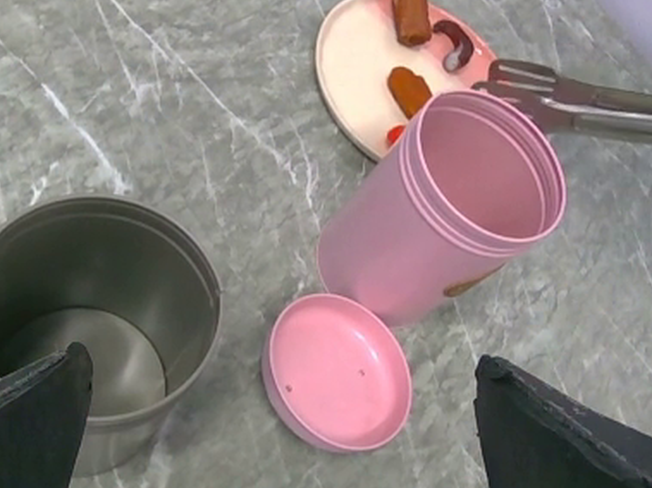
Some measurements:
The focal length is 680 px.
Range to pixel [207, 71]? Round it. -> 55 centimetres
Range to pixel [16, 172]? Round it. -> 45 centimetres
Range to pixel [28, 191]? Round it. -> 45 centimetres
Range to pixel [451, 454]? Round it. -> 49 centimetres
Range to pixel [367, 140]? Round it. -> 58 centimetres
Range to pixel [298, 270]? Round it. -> 50 centimetres
